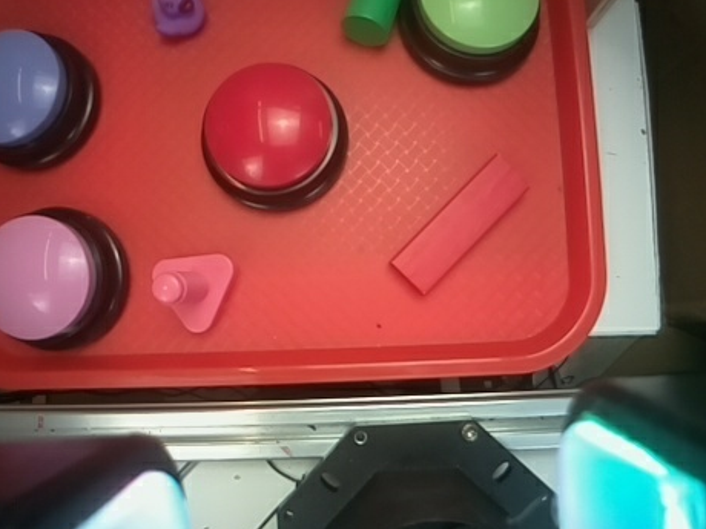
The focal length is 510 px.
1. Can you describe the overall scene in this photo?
The camera looks down at a red tray with rounded corners, set on a pale surface beside a metal rail. Several domed buttons with dark bases sit on it, along with a few small coloured pieces. Blurry gripper parts show at the bottom corners, one of them glowing teal.
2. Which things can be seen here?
There are blue, pink, red and green domed buttons, a red block, a pink triangular piece with a knob, a green cylinder-like piece and a small purple piece, all on a red tray, with a metal rail and a black bracket below.
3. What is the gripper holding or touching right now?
Nothing that can be seen.
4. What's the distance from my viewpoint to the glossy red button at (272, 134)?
0.282 m
